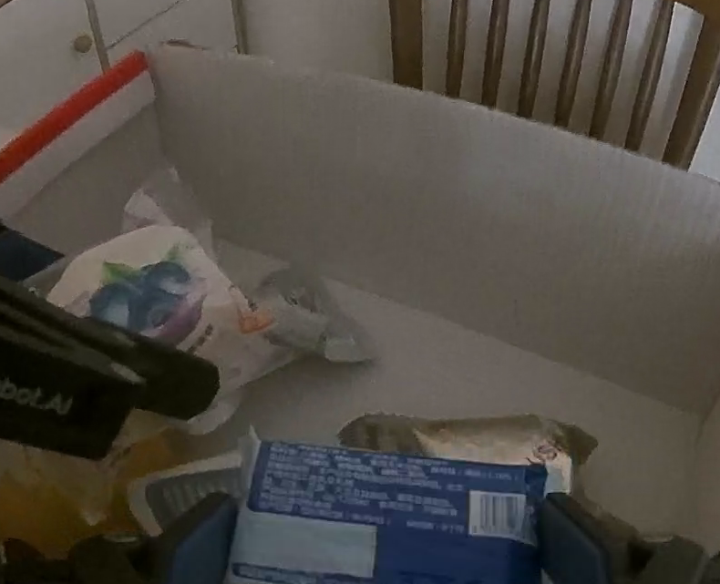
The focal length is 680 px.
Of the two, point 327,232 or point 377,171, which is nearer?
point 377,171

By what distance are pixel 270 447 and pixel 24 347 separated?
56mm

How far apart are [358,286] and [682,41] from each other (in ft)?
2.179

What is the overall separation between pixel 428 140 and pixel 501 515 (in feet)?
0.497

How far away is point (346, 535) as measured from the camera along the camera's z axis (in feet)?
0.421

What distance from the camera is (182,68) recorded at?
27.6 centimetres

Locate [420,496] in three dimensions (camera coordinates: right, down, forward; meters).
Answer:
(0.012, 0.042, 0.133)

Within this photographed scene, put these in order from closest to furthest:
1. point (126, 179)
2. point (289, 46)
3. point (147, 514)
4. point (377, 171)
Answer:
1. point (147, 514)
2. point (377, 171)
3. point (126, 179)
4. point (289, 46)

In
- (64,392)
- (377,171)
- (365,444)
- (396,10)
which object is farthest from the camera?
(396,10)

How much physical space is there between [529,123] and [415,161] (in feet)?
0.164

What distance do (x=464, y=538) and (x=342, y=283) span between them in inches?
8.01

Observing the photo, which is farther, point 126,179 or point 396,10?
point 396,10

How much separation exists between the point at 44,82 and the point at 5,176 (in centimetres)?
58.7

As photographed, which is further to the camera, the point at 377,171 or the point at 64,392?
the point at 377,171

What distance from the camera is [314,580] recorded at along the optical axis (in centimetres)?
12.2

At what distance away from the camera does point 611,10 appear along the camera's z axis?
78.7 centimetres

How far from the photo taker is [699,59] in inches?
28.15

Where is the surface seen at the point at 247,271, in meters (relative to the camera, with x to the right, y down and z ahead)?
(-0.055, -0.011, 0.330)

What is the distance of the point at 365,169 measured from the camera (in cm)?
26.7

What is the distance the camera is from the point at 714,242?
0.672ft

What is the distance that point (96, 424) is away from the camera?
13.0cm

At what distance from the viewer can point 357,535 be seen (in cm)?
12.8

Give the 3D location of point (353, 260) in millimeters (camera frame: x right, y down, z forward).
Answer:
(-3, -14, 306)
